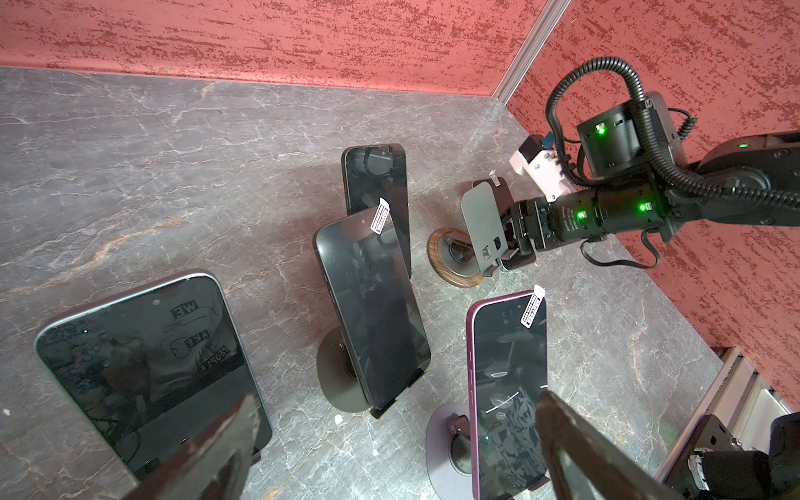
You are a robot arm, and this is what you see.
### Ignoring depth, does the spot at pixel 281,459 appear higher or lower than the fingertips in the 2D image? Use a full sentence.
The spot at pixel 281,459 is lower in the 2D image.

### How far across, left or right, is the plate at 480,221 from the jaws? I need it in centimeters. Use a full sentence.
Seen from the wrist camera, the plate at 480,221 is offset from the fingertips by 10.3 cm to the right.

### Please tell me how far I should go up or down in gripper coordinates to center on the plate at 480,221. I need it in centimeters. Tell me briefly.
The gripper should go 3.6 cm down.

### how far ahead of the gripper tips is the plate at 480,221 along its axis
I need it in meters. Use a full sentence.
Along the tool axis, the plate at 480,221 sits beyond the tool tip by 0.250 m.

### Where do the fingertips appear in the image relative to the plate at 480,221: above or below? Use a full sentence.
In the image, the fingertips are below the plate at 480,221.

